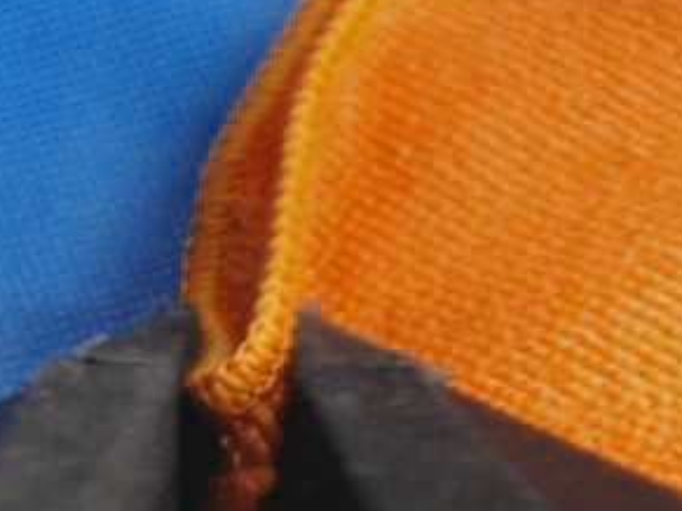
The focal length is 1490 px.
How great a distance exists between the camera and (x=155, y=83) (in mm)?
183

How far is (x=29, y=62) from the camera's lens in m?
0.181

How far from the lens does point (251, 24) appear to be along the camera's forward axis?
0.620 feet

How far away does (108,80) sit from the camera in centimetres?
18.2

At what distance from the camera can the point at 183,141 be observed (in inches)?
7.09

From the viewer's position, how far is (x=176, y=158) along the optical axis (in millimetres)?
179
